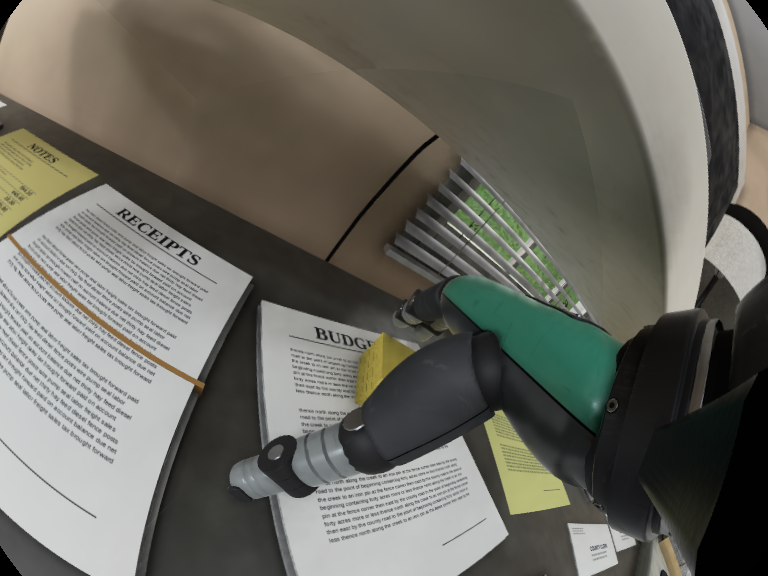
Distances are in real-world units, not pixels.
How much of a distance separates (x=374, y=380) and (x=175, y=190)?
0.338 m

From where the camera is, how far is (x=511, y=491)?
25.9cm

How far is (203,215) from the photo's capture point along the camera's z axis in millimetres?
286

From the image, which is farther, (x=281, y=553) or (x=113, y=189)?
(x=113, y=189)

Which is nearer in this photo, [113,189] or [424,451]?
[424,451]

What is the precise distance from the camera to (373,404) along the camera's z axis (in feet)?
0.325

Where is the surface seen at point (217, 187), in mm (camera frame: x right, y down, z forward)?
(-260, -157, 363)

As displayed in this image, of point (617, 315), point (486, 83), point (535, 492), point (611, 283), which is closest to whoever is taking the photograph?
point (486, 83)

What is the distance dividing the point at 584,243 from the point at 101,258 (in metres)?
0.370

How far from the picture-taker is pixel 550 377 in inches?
2.51

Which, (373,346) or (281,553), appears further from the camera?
(373,346)

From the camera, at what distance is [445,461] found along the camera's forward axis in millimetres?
230

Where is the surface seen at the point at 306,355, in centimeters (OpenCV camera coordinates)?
(-6.7, 5.8, 23.0)

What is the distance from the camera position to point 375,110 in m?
0.345

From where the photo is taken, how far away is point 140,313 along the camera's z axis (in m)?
0.141

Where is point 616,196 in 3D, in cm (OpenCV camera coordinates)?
(8.7, -3.4, 7.5)

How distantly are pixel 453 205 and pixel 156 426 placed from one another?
534 millimetres

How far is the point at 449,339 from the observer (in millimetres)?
100

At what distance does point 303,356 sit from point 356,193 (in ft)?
0.929

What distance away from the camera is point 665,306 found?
97 millimetres

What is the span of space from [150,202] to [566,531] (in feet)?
2.343

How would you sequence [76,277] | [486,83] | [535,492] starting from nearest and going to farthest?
[486,83], [76,277], [535,492]

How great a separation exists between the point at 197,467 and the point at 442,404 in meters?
0.147
